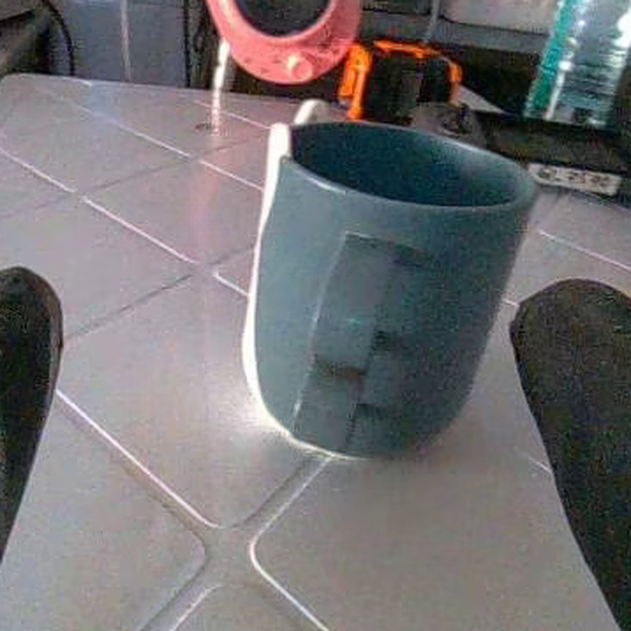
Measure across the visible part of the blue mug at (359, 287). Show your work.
True span ≈ 7.4 cm
Edge pixels: (254, 264), (494, 318)
Span in the image = sqrt((494 - 254)^2 + (318 - 264)^2) = 246 px
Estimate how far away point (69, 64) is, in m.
0.896
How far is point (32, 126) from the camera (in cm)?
50.9
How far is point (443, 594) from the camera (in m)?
0.193
